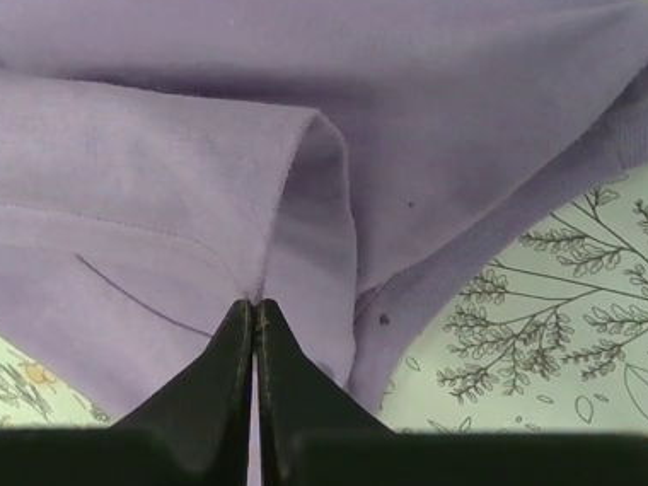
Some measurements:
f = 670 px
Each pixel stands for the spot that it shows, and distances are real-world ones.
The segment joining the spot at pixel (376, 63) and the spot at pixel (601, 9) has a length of 55mm.
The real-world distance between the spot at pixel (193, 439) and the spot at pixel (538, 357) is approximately 159mm.
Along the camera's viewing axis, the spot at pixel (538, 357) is 212mm out.
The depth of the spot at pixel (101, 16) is 213mm.
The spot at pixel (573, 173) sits 177mm from the camera.
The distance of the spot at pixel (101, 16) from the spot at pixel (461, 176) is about 127mm.
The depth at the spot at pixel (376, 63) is 181mm.
